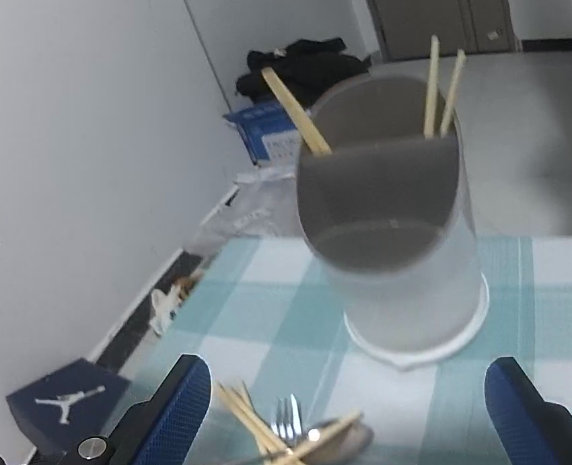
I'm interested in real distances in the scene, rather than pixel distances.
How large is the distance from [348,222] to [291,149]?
4.106ft

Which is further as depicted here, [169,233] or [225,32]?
[225,32]

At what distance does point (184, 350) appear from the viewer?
1.295ft

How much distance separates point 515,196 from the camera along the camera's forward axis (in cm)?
103.5

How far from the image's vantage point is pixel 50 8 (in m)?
0.86

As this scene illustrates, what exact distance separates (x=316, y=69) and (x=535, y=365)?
124.0cm

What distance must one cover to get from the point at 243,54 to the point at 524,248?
143.1 centimetres

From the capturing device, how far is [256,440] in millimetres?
288

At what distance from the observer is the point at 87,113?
1.00 meters

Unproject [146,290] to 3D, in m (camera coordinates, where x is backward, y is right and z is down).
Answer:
(-1.168, -0.414, 0.164)

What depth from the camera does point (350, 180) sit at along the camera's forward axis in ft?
0.90

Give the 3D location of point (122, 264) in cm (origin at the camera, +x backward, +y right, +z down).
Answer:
(-111.5, -46.6, 8.6)

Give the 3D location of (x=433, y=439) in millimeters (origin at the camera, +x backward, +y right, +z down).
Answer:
(-237, 94, 137)

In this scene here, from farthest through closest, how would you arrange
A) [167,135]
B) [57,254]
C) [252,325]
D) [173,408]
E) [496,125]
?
[496,125]
[167,135]
[57,254]
[252,325]
[173,408]

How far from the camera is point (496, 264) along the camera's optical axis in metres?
0.33

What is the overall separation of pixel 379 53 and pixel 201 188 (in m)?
1.73

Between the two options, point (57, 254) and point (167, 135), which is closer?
point (57, 254)

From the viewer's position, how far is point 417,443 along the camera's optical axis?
0.786ft

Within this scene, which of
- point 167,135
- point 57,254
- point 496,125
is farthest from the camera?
point 496,125

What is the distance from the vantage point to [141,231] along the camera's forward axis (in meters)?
1.17

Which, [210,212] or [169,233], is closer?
[169,233]

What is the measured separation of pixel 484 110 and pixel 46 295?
1664mm

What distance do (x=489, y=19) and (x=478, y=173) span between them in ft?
4.78
